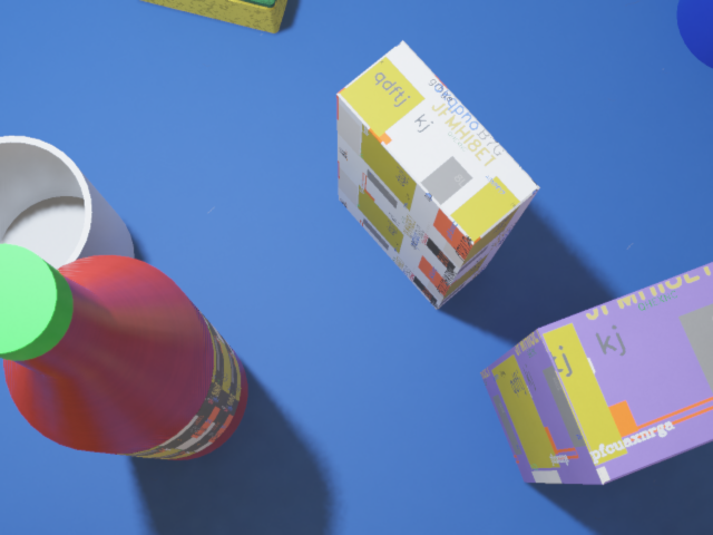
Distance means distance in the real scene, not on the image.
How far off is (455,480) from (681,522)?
12.8 centimetres

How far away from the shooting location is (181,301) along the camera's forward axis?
1.229 ft

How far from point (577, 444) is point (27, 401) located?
0.705 feet

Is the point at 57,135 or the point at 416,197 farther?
the point at 57,135

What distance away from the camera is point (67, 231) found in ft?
1.878

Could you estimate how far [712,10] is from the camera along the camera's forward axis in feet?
1.845

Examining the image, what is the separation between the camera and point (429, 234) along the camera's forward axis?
0.459 metres

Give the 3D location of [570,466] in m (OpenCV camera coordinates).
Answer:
(0.093, 0.086, 0.425)

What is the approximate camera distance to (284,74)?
0.599m

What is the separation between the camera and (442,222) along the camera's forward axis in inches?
16.69

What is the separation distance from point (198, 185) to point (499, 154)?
228mm

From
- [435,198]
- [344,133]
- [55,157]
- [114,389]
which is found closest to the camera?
[114,389]

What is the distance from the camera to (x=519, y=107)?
1.957 feet

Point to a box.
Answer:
(611, 385)

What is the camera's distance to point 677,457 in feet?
1.817

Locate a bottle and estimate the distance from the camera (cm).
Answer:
(115,358), 32.9 cm

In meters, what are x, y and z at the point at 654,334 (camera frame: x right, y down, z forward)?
(0.120, 0.027, 0.395)

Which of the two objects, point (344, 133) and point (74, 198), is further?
point (74, 198)

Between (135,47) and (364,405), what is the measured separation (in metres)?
0.259
